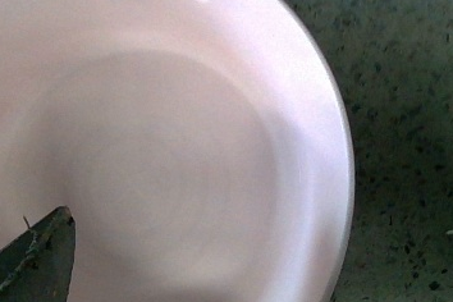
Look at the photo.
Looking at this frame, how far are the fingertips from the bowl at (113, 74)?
71 mm
